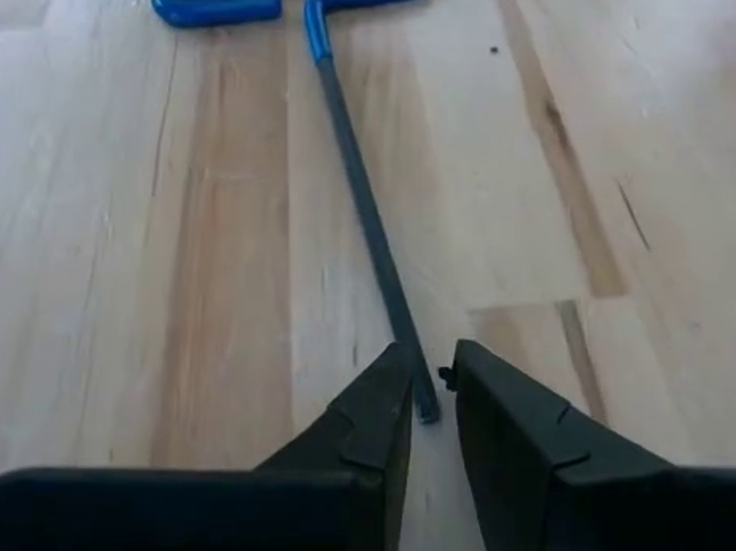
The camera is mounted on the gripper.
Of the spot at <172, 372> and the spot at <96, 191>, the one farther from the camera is the spot at <96, 191>.
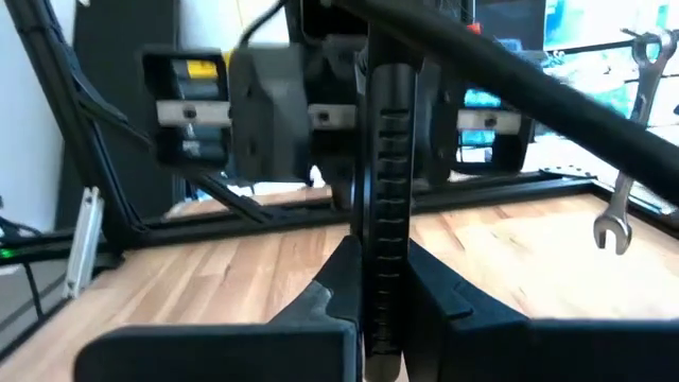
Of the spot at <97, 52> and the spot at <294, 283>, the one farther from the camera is the spot at <97, 52>.
